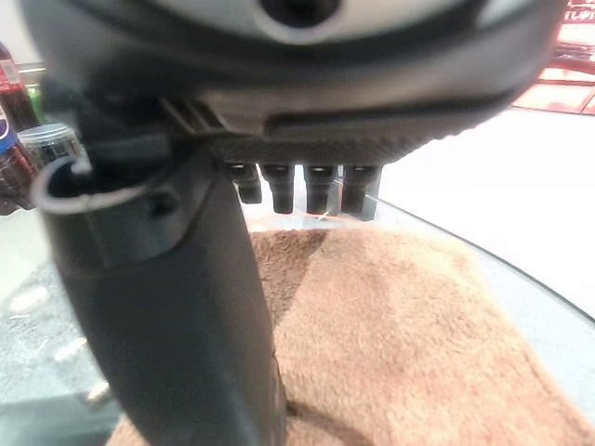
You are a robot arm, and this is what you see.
**Question:** Estimate the distance from the camera to pixel [575, 393]. (Unit: centimetres) Roughly is fine.
**Answer:** 14 centimeters.

**Question:** Estimate the distance from the camera to pixel [369, 386]. (Unit: centimetres) Roughly is fine.
**Answer:** 12 centimeters.

**Question:** Estimate the distance from the camera to pixel [386, 136]. (Unit: centimetres) Roughly is fine.
**Answer:** 6 centimeters.

**Question:** Estimate the distance from the camera to pixel [158, 252]. (Unit: centimetres) Roughly is fine.
**Answer:** 5 centimeters.

**Question:** Estimate the distance from the camera to pixel [483, 93]. (Unit: centimetres) Roughly is fine.
**Answer:** 5 centimeters.

**Question:** Estimate the distance from the camera to pixel [329, 378]. (Unit: centimetres) Roughly is fine.
**Answer:** 12 centimeters.

**Question:** Pixel [260, 286] — depth? (Unit: centimetres) Roughly is fine.
**Answer:** 8 centimeters.

